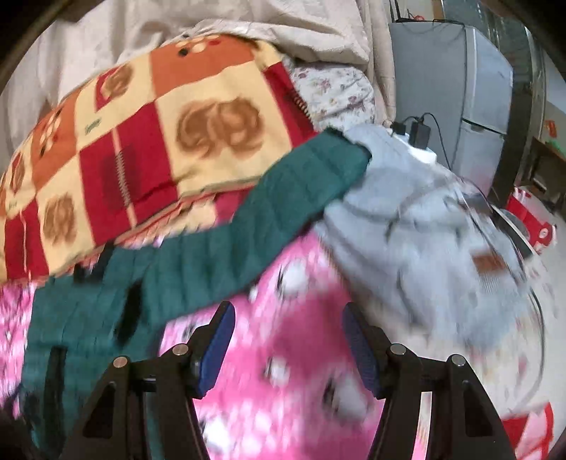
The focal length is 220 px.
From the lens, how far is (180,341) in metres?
0.27

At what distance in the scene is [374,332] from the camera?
0.261ft

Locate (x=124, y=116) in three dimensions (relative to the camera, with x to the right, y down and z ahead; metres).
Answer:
(-0.384, -0.321, 0.339)

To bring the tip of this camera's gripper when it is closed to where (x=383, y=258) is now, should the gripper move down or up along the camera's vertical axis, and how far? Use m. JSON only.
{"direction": "up", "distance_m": 0.029}

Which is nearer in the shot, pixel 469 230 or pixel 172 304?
pixel 469 230

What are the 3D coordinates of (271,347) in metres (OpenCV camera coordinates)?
(-0.017, 0.122, 0.257)

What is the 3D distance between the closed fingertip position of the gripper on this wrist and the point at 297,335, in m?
0.11

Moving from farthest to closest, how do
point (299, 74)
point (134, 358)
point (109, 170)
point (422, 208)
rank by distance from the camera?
point (299, 74)
point (109, 170)
point (134, 358)
point (422, 208)

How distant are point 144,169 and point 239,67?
306 millimetres

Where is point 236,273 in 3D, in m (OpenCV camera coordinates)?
(-0.068, 0.032, 0.301)

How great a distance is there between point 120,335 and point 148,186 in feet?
1.02

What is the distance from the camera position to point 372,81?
61.3 centimetres

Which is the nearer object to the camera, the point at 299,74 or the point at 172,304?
the point at 172,304

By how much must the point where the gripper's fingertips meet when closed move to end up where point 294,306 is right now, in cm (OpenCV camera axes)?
(0.9, 2.5, 10.7)

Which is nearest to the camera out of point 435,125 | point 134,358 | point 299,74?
point 134,358

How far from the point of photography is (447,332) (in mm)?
131

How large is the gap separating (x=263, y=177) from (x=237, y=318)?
230mm

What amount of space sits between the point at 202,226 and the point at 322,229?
258 millimetres

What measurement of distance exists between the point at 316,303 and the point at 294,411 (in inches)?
4.87

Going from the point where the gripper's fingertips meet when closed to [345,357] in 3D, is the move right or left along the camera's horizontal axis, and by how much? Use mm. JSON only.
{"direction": "right", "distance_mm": 53}

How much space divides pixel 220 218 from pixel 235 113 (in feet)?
0.72

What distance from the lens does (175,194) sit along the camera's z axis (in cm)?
40.4

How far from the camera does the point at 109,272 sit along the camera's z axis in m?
0.36

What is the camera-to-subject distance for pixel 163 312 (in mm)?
274

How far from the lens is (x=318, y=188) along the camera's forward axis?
0.27 m

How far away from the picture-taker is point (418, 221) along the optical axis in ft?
0.59

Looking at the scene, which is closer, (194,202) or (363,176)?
(363,176)
